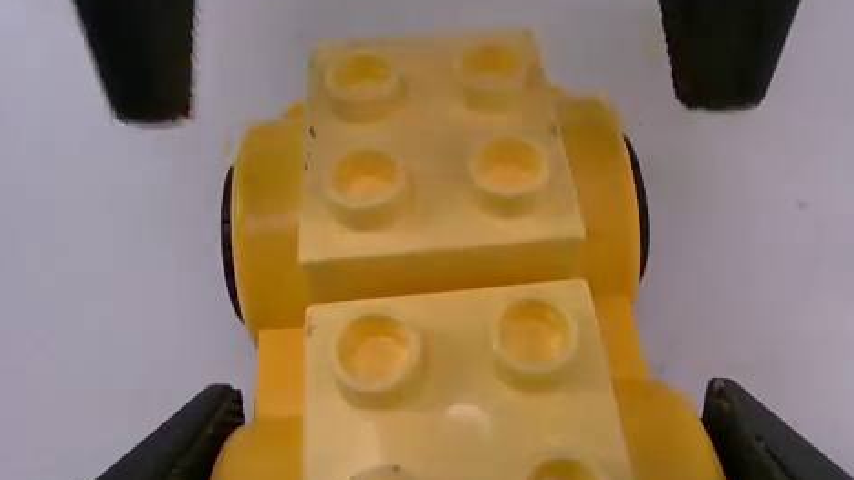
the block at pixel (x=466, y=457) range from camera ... 6.8 cm
